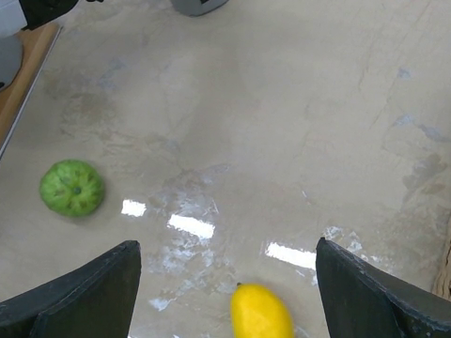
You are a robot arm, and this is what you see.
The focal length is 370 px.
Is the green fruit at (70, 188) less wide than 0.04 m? no
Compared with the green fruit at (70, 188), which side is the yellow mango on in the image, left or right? right
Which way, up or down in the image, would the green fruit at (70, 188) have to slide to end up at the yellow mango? down
